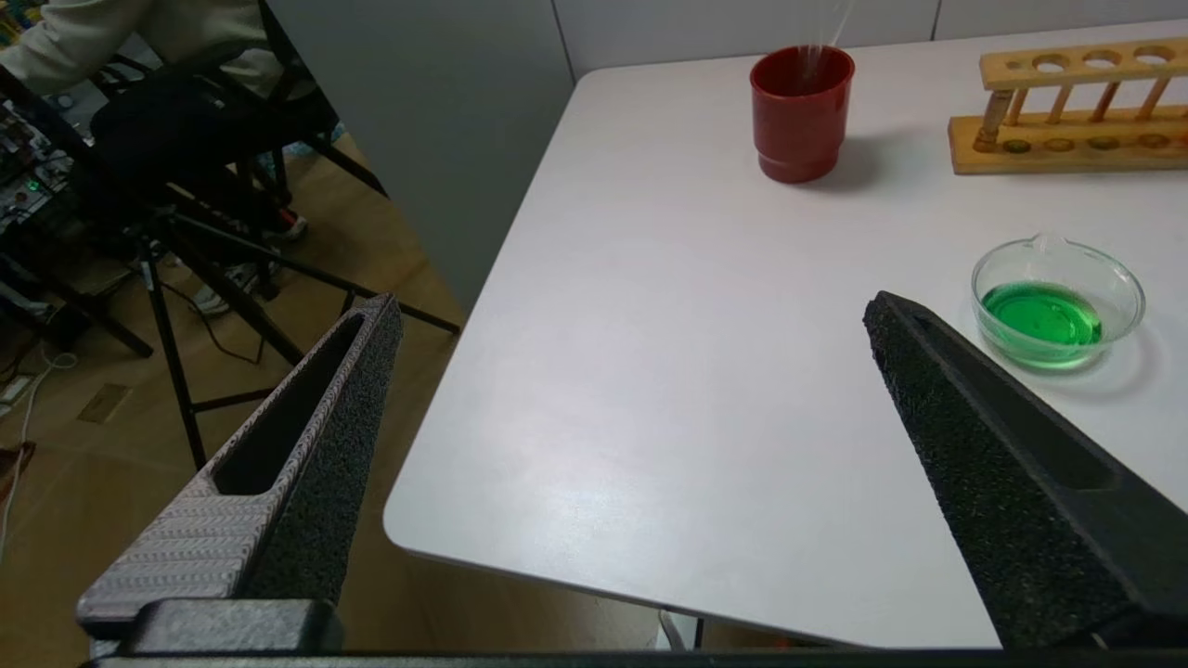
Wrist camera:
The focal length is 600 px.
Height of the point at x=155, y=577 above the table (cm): 31.9
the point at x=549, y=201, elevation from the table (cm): 0.0
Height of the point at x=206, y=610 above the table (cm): 31.9
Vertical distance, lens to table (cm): 37.5
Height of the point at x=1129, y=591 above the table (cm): 29.7
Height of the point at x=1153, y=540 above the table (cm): 29.4
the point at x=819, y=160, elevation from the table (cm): 1.6
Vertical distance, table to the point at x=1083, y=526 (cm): 29.5
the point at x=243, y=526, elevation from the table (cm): 31.5
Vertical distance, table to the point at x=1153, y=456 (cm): 0.0
